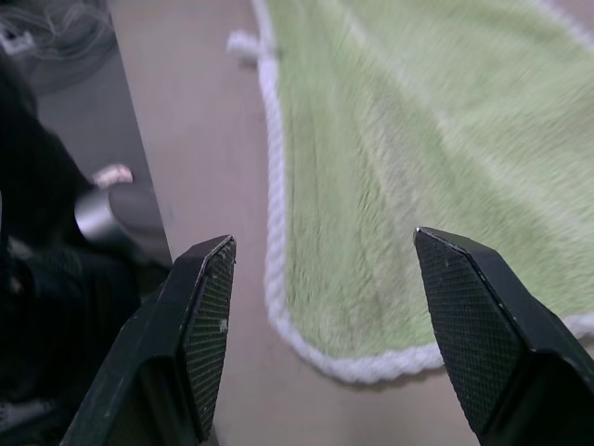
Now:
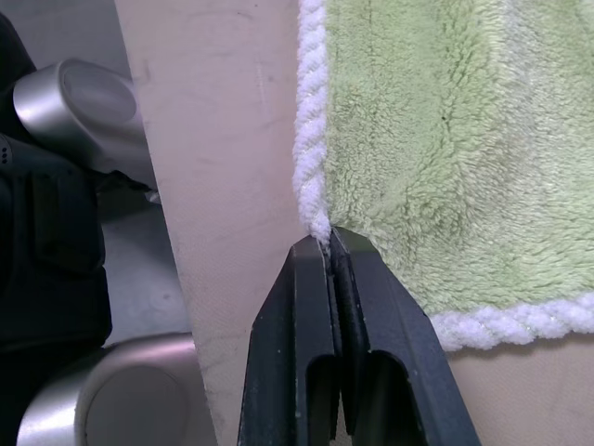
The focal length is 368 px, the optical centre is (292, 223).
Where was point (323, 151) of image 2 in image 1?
[283, 260]
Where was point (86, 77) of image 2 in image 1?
[127, 192]
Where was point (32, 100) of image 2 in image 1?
[90, 216]
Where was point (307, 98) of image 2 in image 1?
[273, 225]
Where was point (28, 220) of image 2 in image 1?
[93, 313]
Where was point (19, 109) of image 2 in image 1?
[80, 222]
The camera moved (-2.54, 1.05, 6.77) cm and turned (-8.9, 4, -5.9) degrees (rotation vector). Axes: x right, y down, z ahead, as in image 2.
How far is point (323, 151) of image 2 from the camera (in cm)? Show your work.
Same point in image 1: (283, 260)
Lens distortion: small
Without the rotation = (283, 260) rotated by (8.9, -4, 5.9) degrees = (256, 200)
Shift in x = 256 - 323 = -67 px
Pixels from centre = 256 - 292 = -36 px
Depth = (focal length * move right - pixels from centre * move ahead) / shift = (368 * (-2.54) - (-36) * 6.77) / (-67) = (-934.72 - (-243.72)) / (-67) = -691 / (-67) = 10.3 cm
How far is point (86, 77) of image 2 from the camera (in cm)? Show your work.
Same point in image 1: (127, 192)
Lens distortion: small
Without the rotation = (127, 192) rotated by (8.9, -4, 5.9) degrees = (97, 112)
Shift in y = 112 - 77 = 35 px
Pixels from centre = 112 - 223 = -111 px
Depth = (focal length * move down - pixels from centre * move ahead) / shift = (368 * 1.05 - (-111) * 6.77) / 35 = (386.4 - (-751.47)) / 35 = 1137.87 / 35 = 32.5 cm
